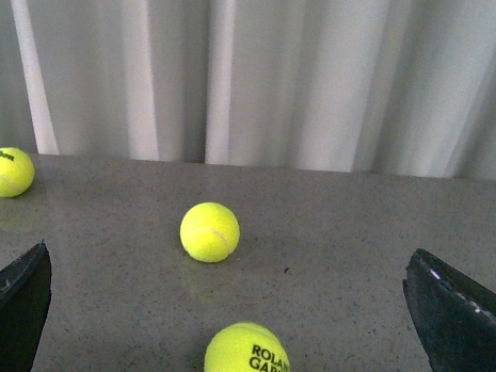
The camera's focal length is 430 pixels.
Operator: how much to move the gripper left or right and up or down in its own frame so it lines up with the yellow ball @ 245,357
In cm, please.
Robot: 3.5 to the right / 20.5 down
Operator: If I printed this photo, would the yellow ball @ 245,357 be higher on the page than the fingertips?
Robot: no
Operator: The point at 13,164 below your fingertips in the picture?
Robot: no
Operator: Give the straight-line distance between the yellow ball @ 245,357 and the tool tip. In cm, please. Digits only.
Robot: 23.9
